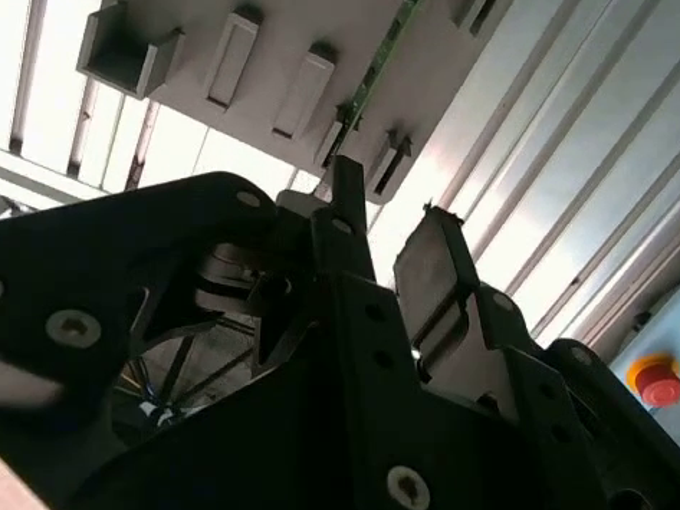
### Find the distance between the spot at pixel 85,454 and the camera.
Its depth is about 68 millimetres.

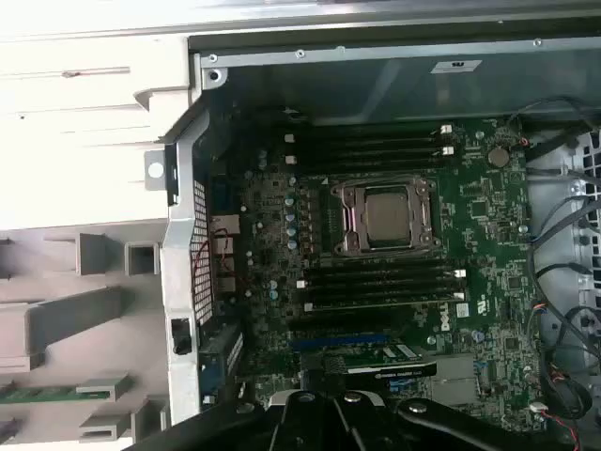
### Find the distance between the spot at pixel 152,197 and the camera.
Its depth is about 373 millimetres.

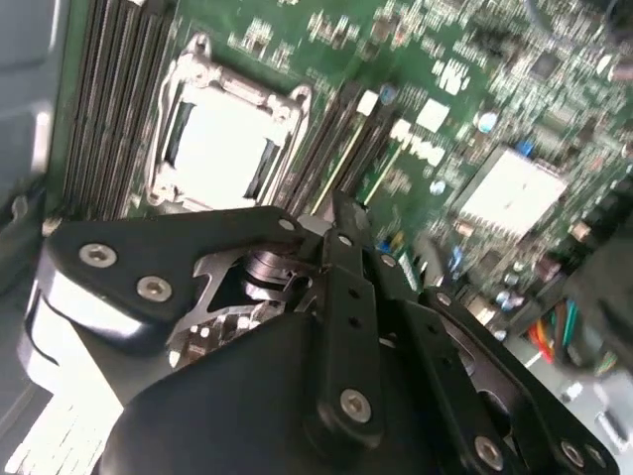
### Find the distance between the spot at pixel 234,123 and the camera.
Its depth is about 208 millimetres.

